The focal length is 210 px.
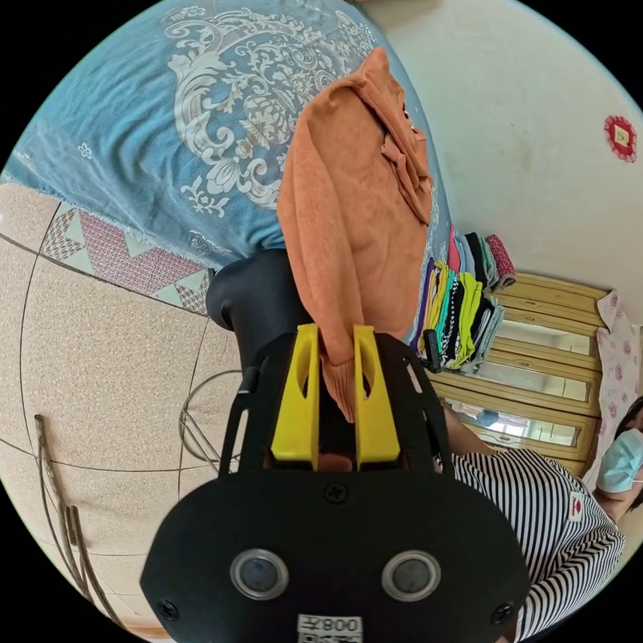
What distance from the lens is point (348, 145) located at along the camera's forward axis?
1.231 ft

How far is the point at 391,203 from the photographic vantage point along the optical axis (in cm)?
52.1

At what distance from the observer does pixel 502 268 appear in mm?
1359

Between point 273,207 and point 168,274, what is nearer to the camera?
point 273,207

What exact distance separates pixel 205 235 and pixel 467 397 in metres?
2.511

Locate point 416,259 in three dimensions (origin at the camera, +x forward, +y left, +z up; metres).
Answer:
(0.757, -0.370, 0.249)

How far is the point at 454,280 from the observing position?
0.971 metres

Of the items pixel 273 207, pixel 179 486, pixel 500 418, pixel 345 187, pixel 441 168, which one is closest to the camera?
pixel 273 207

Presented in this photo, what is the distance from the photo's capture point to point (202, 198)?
0.783ft

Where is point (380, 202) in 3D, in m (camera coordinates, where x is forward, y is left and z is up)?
(0.474, -0.143, 0.301)

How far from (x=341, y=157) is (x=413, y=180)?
0.388m

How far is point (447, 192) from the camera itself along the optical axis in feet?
4.425

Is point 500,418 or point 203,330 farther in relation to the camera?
point 500,418

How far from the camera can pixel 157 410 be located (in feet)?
2.471

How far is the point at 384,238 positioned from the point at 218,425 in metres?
1.195

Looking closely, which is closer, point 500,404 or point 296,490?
point 296,490

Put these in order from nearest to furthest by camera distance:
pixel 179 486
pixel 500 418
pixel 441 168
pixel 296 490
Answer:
pixel 296 490 < pixel 179 486 < pixel 441 168 < pixel 500 418

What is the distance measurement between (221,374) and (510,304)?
9.014 ft

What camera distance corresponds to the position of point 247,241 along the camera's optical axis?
34.2cm

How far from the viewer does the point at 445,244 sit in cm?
145.4

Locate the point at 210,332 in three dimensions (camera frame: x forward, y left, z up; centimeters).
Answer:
(94.0, 53.5, -4.9)

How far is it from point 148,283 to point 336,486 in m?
0.971

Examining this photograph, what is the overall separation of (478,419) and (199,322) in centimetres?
261.9
